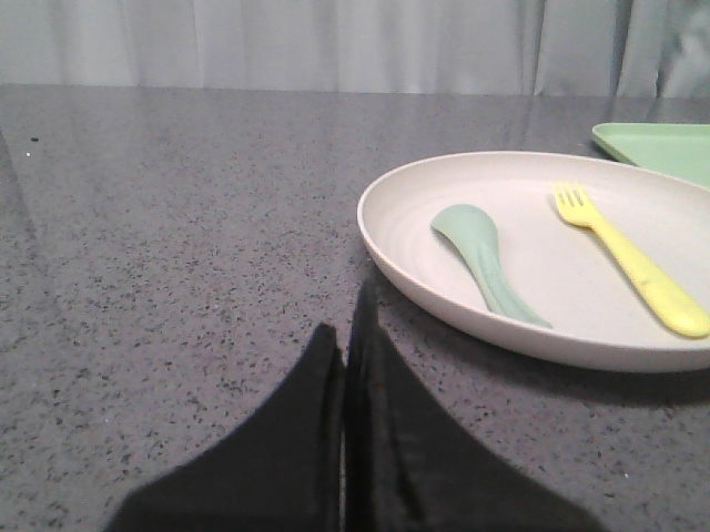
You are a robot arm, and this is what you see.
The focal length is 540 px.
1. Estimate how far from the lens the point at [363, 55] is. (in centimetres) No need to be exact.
71 centimetres
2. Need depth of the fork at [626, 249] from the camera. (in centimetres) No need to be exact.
31 centimetres
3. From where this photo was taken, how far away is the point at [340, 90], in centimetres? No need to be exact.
73 centimetres
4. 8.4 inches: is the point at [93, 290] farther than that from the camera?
Yes
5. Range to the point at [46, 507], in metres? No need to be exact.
0.17 metres
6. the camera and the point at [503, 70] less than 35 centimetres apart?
No
